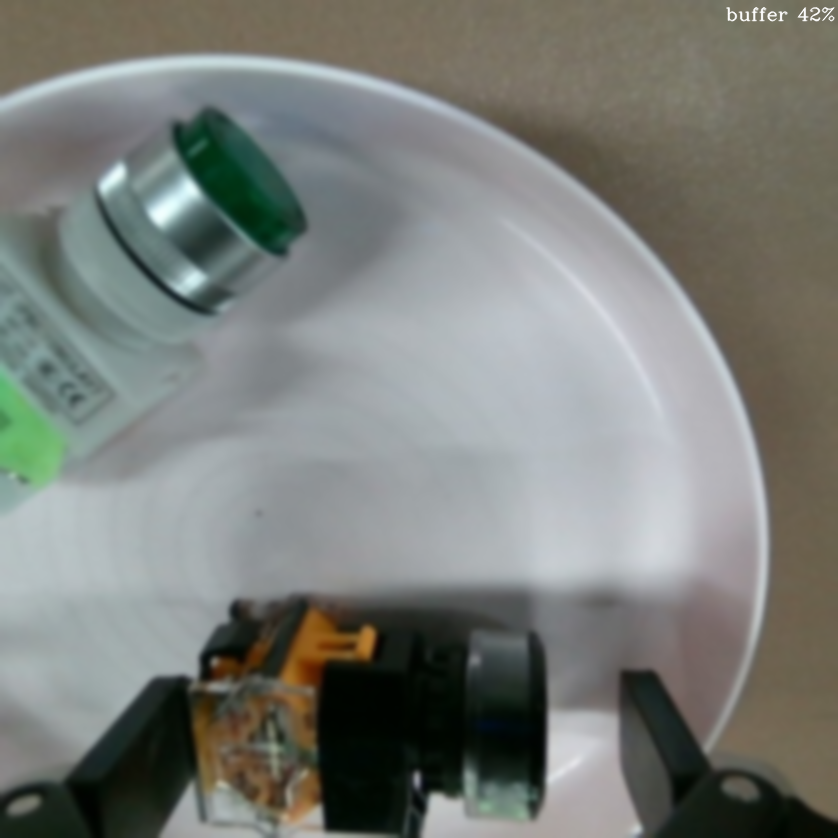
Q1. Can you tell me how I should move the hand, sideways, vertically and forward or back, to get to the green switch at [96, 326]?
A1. 4.4 cm left, 8.0 cm up, 4.4 cm back

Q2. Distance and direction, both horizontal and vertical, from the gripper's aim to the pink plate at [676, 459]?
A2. 5.3 cm right, 5.5 cm up

